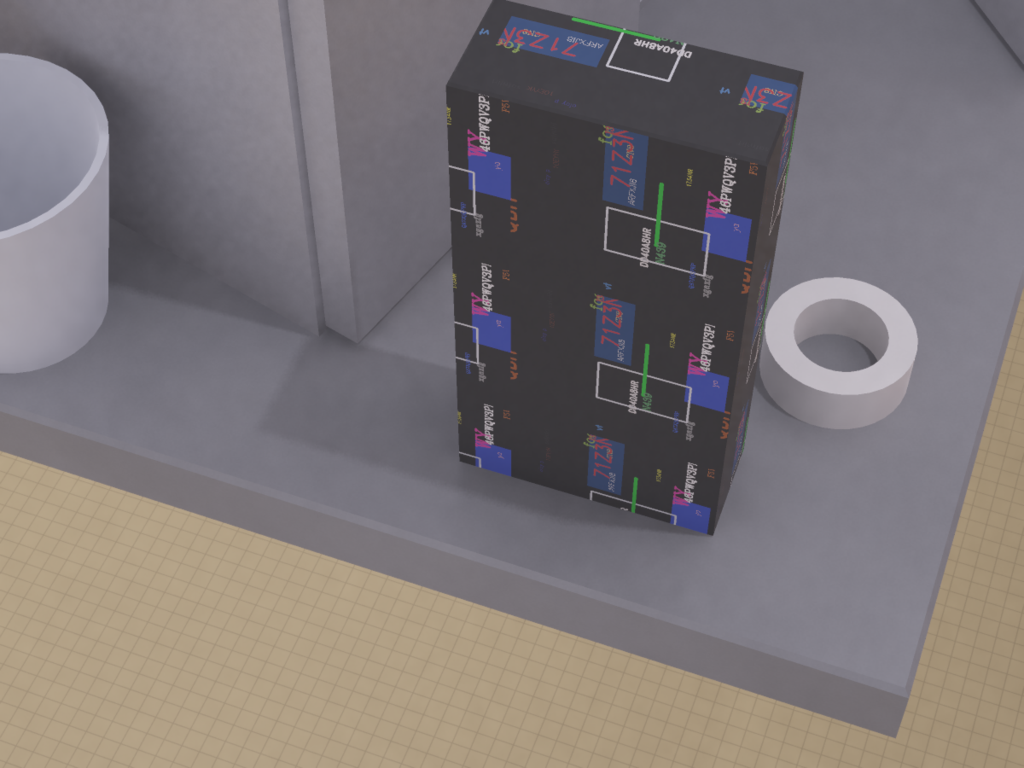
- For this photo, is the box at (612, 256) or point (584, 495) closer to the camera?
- the box at (612, 256)
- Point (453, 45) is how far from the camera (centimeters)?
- 63.3 centimeters
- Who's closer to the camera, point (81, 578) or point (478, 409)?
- point (478, 409)
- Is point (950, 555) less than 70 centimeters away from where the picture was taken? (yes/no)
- no
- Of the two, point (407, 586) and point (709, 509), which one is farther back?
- point (407, 586)
